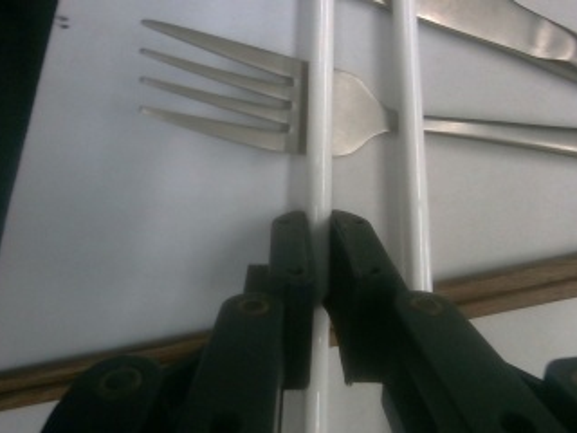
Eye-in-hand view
<question>Seen from the camera, which is farther off, pixel [462, 332] or the steel fork seen at [226, 100]?</question>
<answer>The steel fork seen at [226, 100].</answer>
<question>Tell me the distance between the camera and pixel [82, 329]. A rough figure will do.</question>
<answer>103 millimeters.</answer>
<question>In this picture, how far from the camera is pixel [538, 145]? A rough figure will do.</question>
<answer>118 millimeters.</answer>
<question>the depth at pixel [352, 128]? A rough figure will do.</question>
<answer>108 millimeters.</answer>
<question>From where this photo was taken, how far away is pixel [404, 177]? A rough figure will do.</question>
<answer>114 millimeters.</answer>
<question>Who is nearer to the camera, pixel [410, 309] or pixel [274, 188]?</question>
<answer>Pixel [410, 309].</answer>
